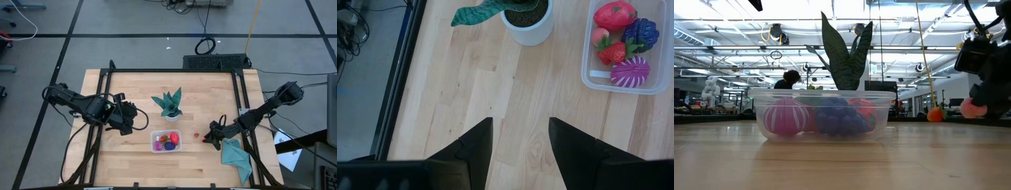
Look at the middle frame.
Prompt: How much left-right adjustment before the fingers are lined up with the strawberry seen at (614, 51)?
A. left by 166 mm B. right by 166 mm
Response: B

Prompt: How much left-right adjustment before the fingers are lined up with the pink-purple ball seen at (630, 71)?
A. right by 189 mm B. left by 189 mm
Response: A

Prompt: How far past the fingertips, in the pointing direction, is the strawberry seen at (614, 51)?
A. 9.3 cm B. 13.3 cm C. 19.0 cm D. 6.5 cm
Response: C

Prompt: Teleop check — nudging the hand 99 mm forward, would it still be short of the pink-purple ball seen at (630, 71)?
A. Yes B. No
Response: A

